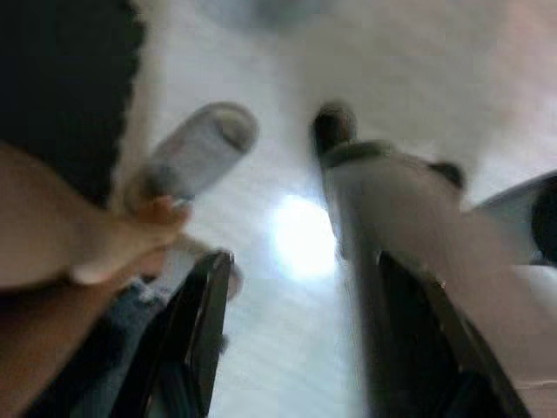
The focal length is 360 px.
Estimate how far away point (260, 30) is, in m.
0.54
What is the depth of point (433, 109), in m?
0.55
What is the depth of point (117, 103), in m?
0.57
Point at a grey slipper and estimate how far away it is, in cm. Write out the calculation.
Pixel: (196, 152)
Endpoints: (151, 199), (245, 108)
Span in pixels = √((245 - 151)² + (199 - 108)²) = 131 px
Real span ≈ 23.3 cm
Distance = focal length × real span / span in pixels = 360 × 23.3 / 131 = 64.0 cm
